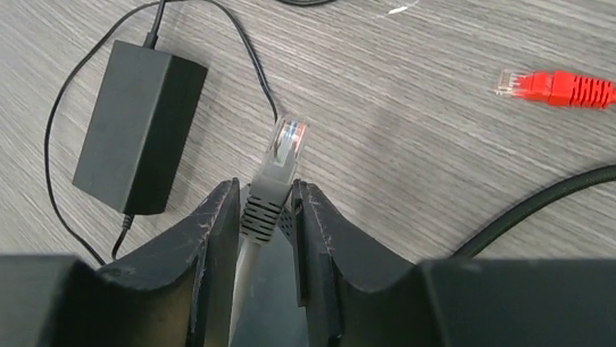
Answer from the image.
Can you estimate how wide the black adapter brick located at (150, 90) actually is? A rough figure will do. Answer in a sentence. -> The black adapter brick located at (150, 90) is roughly 0.07 m across.
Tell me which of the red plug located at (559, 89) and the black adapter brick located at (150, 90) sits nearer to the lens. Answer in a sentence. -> Looking at the red plug located at (559, 89) and the black adapter brick located at (150, 90), what sits nearer the lens is the red plug.
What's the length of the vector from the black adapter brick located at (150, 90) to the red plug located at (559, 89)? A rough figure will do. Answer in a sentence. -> The red plug located at (559, 89) lies at a distance from the black adapter brick located at (150, 90) of about 0.22 m.
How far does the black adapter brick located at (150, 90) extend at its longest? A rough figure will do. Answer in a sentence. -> The true length of the black adapter brick located at (150, 90), not its pixel size, is 0.10 m.
